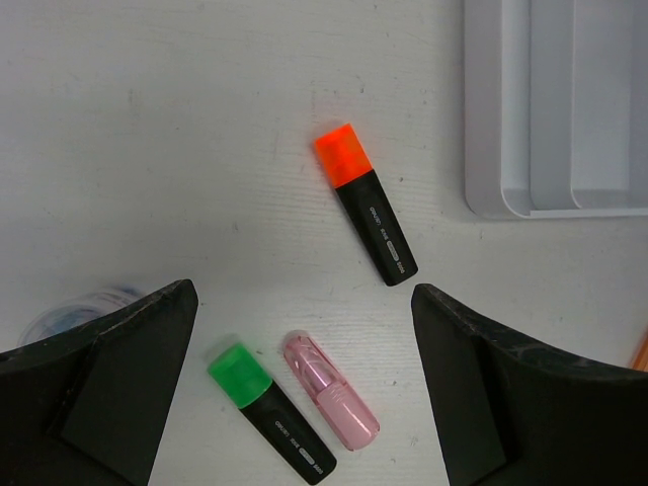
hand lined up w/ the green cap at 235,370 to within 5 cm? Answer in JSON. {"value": false}
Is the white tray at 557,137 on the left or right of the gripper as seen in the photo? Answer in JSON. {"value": "right"}
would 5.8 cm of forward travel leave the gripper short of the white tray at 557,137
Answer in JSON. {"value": true}
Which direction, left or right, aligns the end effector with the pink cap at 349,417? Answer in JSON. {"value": "right"}
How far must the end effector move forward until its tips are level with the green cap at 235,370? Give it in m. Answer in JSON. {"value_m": 0.011}
